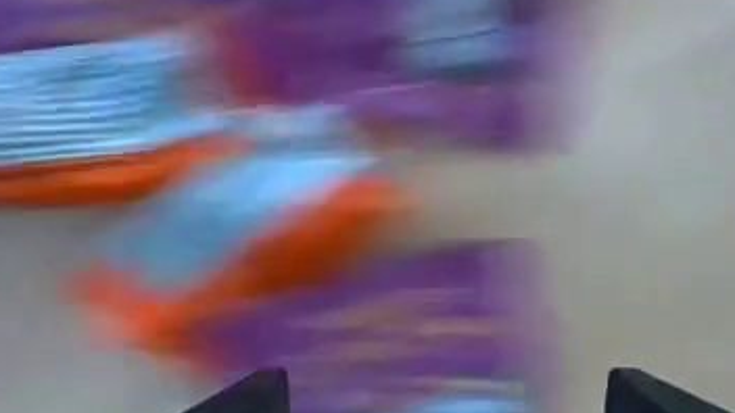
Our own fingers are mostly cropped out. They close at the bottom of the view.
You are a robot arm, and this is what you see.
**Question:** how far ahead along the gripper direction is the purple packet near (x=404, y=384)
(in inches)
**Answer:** Roughly 2.9 inches

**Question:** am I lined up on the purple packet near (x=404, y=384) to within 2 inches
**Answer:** Yes

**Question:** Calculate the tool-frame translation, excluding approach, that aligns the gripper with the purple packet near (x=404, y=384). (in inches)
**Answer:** 0.3 inches left, then 1.4 inches down

